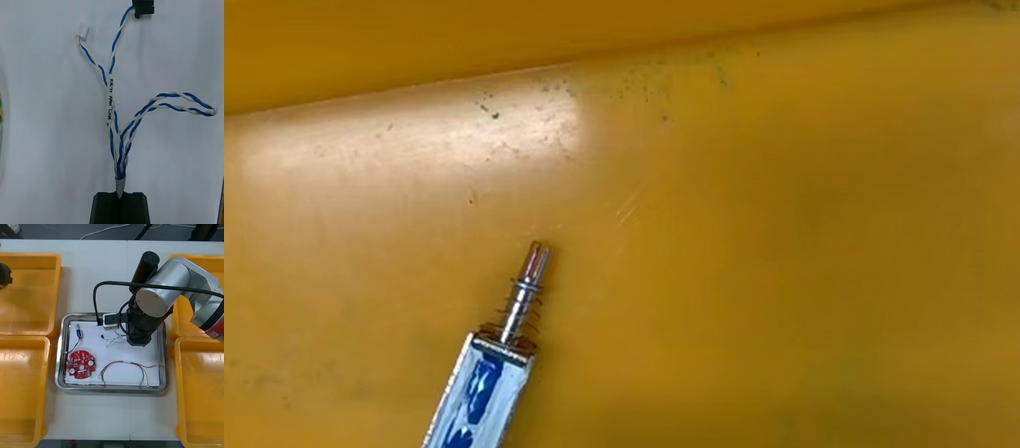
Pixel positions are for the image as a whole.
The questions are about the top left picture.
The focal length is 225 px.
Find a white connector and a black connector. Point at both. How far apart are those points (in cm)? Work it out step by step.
White connector: at (82, 30), depth ≈ 12.4 cm
Black connector: at (142, 4), depth ≈ 11.4 cm
Gap in the image plane ≈ 3.4 cm
Depth gap = 12.4 − 11.4 = 1.0 cm
Total distance = √(gap in the image plane² + depth gap²) = √(3.4² + 1.0²) = 3.5 cm
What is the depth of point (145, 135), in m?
0.130
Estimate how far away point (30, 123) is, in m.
0.137
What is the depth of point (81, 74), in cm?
12.8
